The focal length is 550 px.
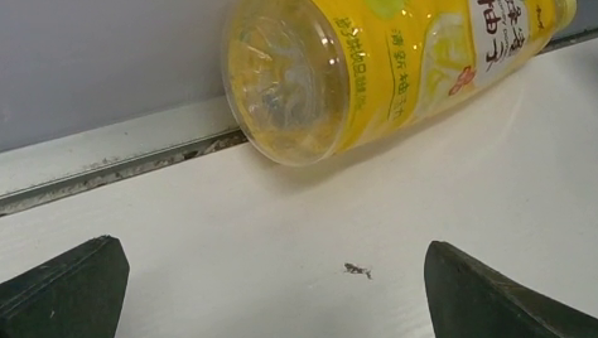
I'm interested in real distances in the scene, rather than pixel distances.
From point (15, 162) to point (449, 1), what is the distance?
18.9cm

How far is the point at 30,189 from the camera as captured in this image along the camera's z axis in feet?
0.725

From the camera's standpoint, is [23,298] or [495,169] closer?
[23,298]

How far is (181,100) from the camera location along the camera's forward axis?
25.8 centimetres

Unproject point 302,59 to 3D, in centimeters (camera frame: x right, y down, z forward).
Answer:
(0.1, -3.8, 19.3)

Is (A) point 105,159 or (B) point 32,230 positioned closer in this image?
(B) point 32,230

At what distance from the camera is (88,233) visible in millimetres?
206

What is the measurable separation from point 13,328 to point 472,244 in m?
0.202

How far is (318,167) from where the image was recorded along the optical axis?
0.809ft

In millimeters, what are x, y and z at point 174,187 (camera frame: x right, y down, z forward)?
(-51, 8, 224)

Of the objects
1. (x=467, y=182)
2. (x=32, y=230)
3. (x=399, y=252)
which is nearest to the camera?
(x=32, y=230)

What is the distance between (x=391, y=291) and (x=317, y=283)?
3.2 centimetres

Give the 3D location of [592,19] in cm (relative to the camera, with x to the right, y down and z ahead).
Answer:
(19.5, -9.9, 36.9)

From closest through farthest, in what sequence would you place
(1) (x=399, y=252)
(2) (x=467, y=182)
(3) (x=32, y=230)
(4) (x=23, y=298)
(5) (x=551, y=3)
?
(4) (x=23, y=298) < (3) (x=32, y=230) < (1) (x=399, y=252) < (2) (x=467, y=182) < (5) (x=551, y=3)

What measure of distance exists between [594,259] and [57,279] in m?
0.244

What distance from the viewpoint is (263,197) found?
0.232 metres

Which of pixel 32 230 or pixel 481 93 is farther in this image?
pixel 481 93

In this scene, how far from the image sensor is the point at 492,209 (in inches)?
10.17

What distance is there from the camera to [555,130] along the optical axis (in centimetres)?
29.5

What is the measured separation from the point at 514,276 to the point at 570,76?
14.0cm

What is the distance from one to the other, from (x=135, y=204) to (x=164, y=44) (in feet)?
0.217

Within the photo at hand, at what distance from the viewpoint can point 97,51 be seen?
0.687 ft

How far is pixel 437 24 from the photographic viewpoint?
8.29 inches
